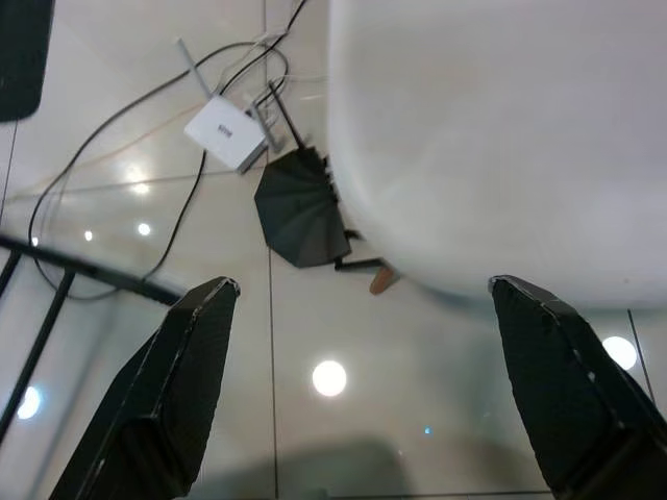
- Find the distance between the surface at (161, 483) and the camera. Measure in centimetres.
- Estimated at 7.2 centimetres.
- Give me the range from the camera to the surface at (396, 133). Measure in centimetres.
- It's about 38.3 centimetres away.
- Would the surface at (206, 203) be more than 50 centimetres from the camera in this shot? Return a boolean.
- True
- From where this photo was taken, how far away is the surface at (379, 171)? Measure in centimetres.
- I'd estimate 37.7 centimetres.
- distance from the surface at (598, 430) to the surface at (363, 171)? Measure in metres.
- Around 0.325 metres, point to point.
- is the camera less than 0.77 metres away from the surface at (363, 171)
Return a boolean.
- True
